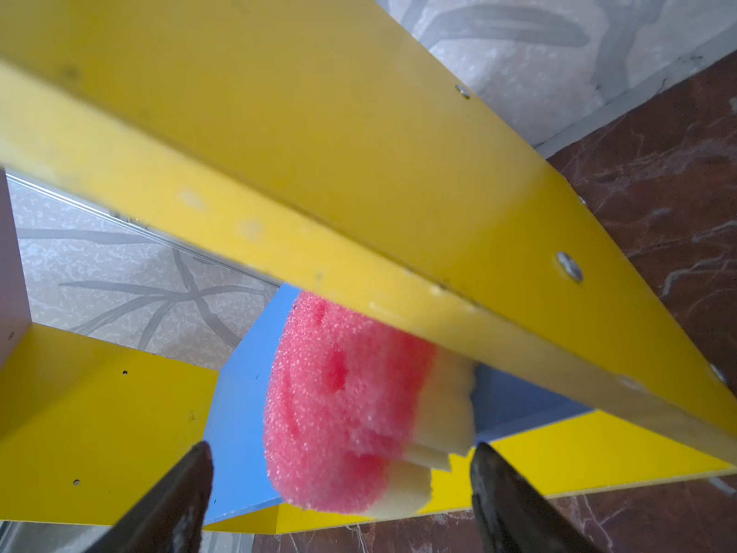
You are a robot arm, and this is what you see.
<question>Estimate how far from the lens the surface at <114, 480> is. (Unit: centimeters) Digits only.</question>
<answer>35.1</answer>
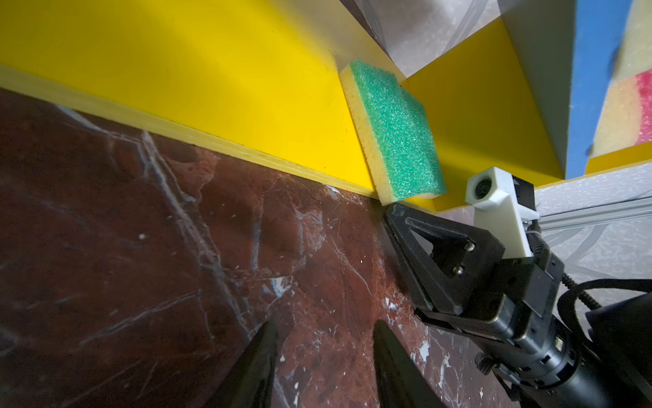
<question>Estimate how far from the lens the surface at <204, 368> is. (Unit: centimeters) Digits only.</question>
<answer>9.1</answer>
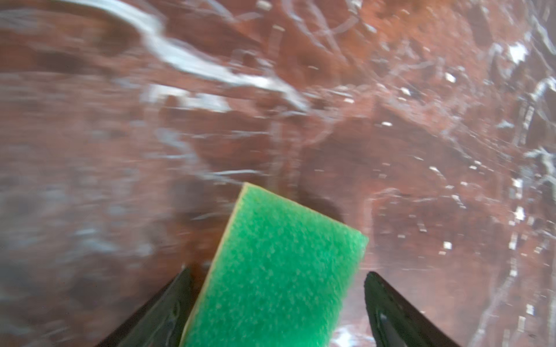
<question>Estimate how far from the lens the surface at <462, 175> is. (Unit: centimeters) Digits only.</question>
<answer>14.6</answer>
